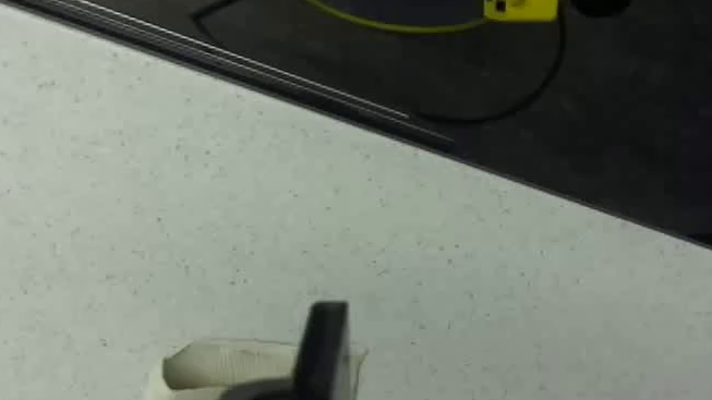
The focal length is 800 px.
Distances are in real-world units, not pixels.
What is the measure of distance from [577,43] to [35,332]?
1090 millimetres

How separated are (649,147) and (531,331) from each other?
1.003m

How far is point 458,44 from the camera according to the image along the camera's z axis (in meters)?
1.319

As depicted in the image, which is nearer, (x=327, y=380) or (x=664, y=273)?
(x=327, y=380)

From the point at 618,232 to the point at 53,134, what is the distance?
12.19 inches

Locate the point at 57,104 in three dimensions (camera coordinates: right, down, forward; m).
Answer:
(-0.152, -0.049, 0.421)

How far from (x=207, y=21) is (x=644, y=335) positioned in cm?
100.4

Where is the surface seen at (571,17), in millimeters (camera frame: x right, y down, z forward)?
(357, -300, 1312)

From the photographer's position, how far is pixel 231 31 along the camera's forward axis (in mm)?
1305

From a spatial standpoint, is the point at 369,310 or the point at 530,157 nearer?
the point at 369,310

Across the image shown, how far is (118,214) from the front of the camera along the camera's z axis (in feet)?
1.414

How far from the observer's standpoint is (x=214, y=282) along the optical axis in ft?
1.439

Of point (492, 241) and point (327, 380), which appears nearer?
point (327, 380)

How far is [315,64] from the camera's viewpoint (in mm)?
1318

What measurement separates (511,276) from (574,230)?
4.4 cm

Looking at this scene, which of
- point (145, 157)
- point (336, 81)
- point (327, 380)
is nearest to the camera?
point (327, 380)

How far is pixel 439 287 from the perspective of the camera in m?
0.445

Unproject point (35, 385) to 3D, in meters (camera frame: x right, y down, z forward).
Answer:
(-0.174, 0.102, 0.445)

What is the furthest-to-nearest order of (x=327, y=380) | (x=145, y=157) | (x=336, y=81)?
(x=336, y=81)
(x=145, y=157)
(x=327, y=380)

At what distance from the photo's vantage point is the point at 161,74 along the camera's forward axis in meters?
0.421

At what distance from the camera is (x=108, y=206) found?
43.0 centimetres

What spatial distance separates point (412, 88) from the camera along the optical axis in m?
1.329

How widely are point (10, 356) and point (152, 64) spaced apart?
6.93 inches
